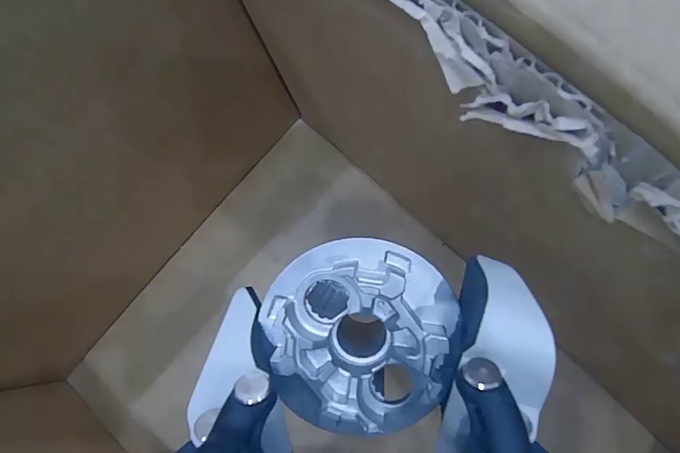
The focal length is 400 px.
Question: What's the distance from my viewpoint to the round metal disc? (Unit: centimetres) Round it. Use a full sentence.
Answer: In camera coordinates, the round metal disc has a depth of 10 centimetres.

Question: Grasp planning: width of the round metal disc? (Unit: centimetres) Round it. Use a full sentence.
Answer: A gripper closing on the round metal disc needs an opening of about 5 centimetres.

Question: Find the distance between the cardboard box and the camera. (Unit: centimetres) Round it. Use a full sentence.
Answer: The camera's distance to the cardboard box comes out to 15 centimetres.

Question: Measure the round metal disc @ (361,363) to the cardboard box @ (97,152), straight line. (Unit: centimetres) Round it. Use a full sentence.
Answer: The 3D distance between the round metal disc and the cardboard box comes to 14 centimetres.

